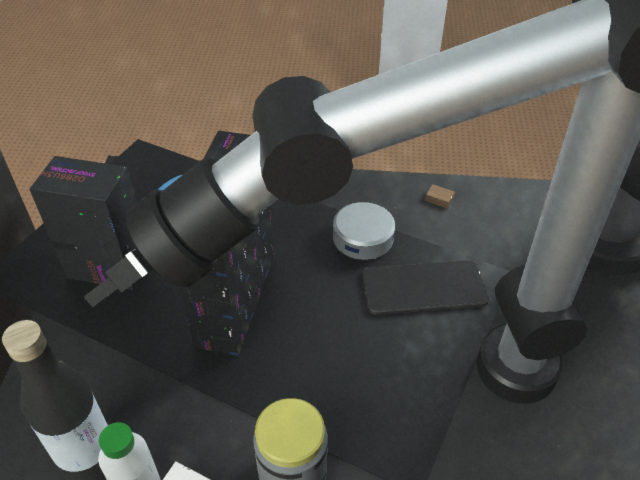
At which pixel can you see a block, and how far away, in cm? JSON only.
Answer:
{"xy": [439, 196], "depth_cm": 98.2}

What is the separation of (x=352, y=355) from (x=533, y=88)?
429 millimetres

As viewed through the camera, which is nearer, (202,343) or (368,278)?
(202,343)

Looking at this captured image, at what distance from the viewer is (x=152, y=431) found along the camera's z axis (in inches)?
29.09

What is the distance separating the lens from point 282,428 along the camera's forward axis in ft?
2.090

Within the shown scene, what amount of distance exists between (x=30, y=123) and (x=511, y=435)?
7.254 ft

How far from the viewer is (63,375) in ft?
1.938

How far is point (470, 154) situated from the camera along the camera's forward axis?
7.608ft

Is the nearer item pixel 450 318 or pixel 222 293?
pixel 222 293

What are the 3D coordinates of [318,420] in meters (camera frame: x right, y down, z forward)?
(-0.001, 0.174, 0.643)

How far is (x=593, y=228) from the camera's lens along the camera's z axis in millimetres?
580

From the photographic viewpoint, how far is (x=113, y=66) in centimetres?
269.4

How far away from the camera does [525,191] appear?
101.0cm

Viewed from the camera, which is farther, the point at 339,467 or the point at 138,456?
the point at 339,467

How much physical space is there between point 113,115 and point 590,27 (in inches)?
88.65

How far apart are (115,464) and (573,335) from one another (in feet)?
1.527

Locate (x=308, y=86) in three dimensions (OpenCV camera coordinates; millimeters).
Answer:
(-9, -121, 528)

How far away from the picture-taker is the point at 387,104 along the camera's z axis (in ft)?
1.603

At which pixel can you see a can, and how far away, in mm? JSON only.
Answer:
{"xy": [363, 230], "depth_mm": 902}
